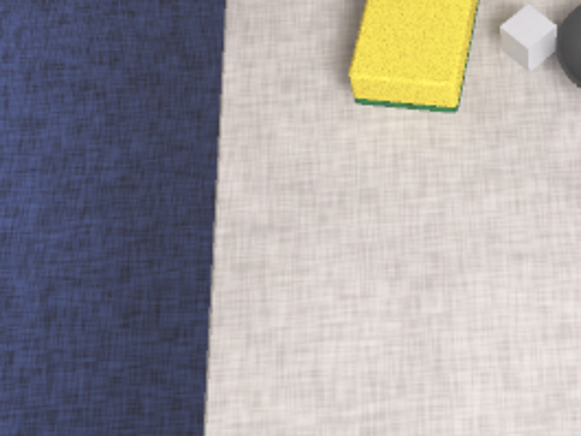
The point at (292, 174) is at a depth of 37 in.
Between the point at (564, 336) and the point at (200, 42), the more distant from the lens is the point at (200, 42).
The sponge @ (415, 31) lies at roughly 37 in from the camera.
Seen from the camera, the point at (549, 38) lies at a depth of 37 in.
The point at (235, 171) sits 38 in from the camera.
